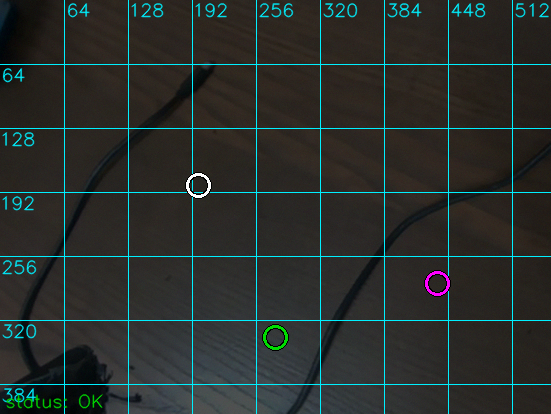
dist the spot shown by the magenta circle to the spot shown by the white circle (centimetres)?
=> 18.2
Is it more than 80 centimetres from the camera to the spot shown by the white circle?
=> No.
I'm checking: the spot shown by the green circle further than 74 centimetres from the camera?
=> No.
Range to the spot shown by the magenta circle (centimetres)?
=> 30.3
